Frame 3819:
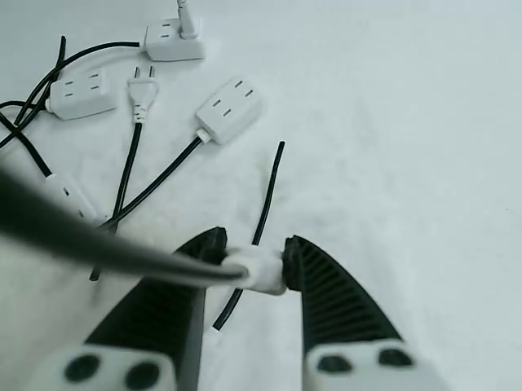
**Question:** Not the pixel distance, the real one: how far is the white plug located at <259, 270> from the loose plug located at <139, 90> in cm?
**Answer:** 22.0

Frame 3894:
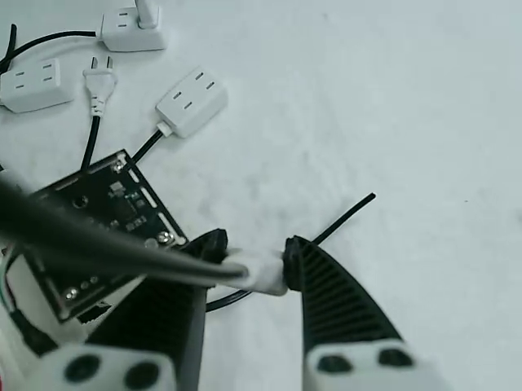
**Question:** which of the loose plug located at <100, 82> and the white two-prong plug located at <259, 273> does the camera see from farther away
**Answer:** loose plug

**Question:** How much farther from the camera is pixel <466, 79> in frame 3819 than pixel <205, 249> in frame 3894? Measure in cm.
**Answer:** 14.9

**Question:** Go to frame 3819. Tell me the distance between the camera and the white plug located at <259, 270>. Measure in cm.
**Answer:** 12.5

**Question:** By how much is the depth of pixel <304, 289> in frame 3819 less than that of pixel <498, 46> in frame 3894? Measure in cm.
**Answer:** 17.4

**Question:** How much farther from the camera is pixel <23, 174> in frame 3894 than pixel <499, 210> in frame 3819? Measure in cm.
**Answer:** 3.7

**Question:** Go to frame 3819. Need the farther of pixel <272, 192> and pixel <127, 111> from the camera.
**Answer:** pixel <127, 111>

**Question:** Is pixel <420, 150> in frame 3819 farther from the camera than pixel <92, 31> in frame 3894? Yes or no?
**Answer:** No

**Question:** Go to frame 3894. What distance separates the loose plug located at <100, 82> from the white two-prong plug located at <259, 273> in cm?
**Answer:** 22.6

